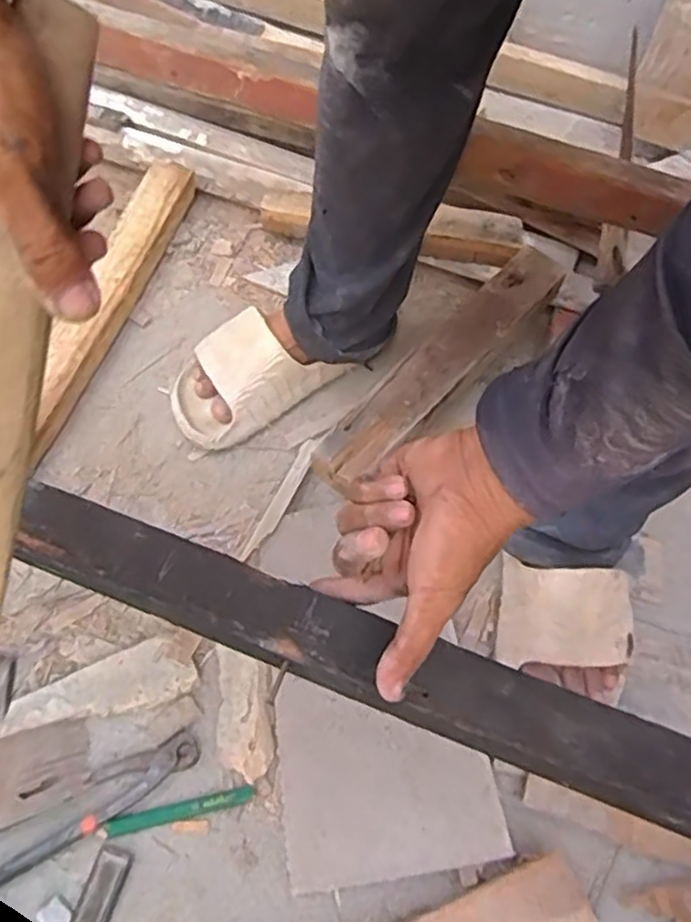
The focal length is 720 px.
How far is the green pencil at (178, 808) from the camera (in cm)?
62.5
